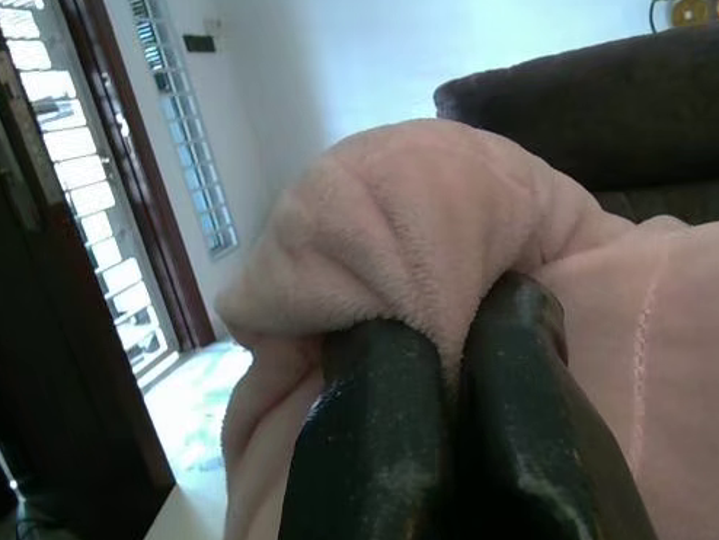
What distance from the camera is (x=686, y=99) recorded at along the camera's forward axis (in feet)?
2.56

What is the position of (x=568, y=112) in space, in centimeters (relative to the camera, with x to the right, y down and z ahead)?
(29.6, -22.4, 81.2)

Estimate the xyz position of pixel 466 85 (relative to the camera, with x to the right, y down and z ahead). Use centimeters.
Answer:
(15.7, -27.3, 85.3)

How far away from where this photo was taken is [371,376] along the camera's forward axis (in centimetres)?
6.6

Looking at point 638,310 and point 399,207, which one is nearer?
point 399,207

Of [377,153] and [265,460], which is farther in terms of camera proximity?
[265,460]

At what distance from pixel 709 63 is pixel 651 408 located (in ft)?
2.81

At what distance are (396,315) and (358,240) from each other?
0.01 m

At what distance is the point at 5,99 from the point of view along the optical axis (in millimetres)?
964

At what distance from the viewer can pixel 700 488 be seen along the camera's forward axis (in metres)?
0.08

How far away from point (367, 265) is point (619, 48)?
33.41 inches

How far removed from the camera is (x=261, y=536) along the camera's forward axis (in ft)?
0.35

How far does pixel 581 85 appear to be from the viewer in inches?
31.40

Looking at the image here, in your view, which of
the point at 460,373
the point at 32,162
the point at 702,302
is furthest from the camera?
the point at 32,162

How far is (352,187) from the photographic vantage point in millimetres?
82

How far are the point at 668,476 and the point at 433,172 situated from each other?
0.06 metres

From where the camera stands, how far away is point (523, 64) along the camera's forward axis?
2.710ft

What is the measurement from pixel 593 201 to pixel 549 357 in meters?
0.06

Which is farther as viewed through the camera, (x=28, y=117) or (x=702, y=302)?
(x=28, y=117)

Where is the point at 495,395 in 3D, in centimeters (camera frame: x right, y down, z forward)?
(1.5, 1.4, 6.3)

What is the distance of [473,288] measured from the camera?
0.258 ft

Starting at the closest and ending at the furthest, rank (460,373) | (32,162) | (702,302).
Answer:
(460,373) → (702,302) → (32,162)
